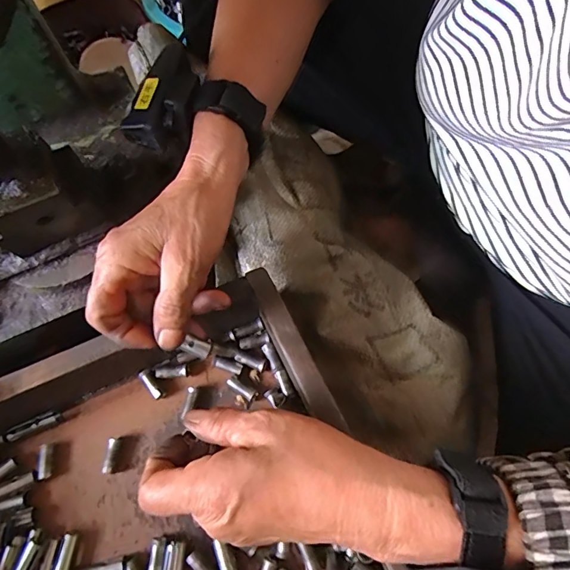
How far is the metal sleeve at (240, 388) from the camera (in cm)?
34.4
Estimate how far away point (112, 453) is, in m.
0.324
